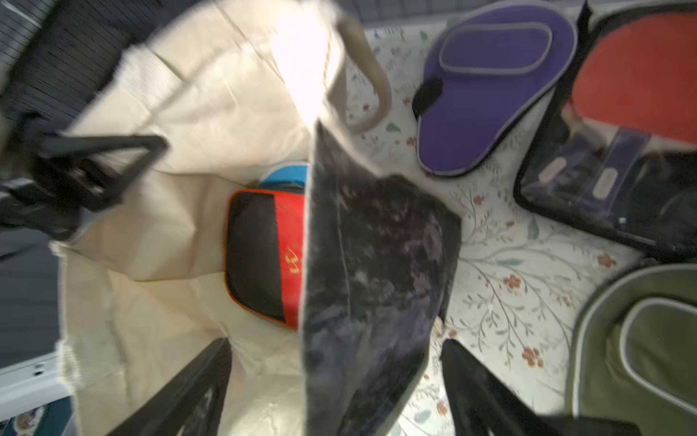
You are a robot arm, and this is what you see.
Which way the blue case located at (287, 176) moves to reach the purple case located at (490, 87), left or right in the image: right.
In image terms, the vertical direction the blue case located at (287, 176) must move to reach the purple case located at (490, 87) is up.
